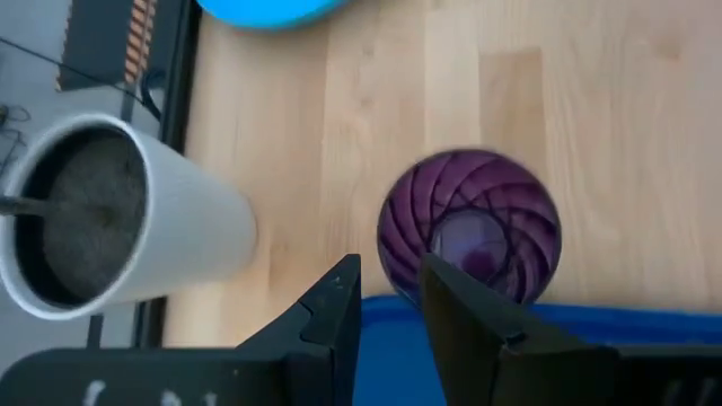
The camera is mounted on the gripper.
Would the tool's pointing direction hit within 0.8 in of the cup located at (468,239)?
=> no
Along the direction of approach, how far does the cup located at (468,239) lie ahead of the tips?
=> 55 mm
